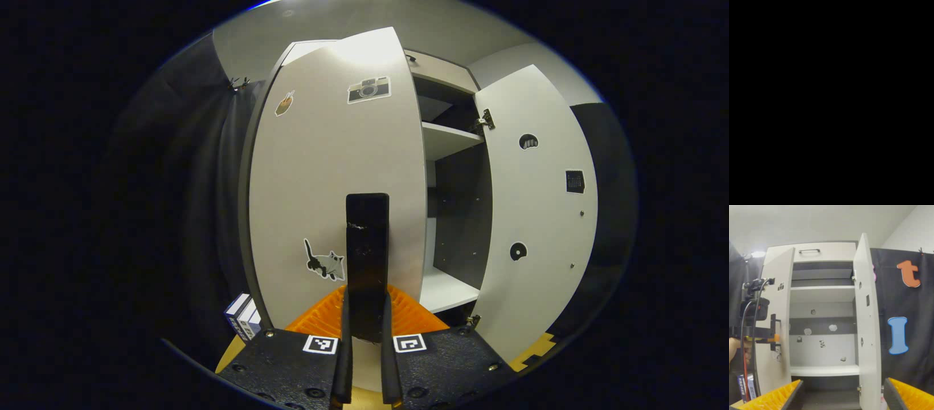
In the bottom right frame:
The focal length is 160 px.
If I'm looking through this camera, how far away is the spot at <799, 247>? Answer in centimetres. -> 78.5
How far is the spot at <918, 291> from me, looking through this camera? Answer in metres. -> 1.080
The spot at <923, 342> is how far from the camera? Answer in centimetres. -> 97.4
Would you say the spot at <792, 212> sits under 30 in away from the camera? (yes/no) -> no
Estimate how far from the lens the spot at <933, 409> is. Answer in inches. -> 2.5
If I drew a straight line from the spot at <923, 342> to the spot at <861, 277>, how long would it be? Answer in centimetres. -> 81.4
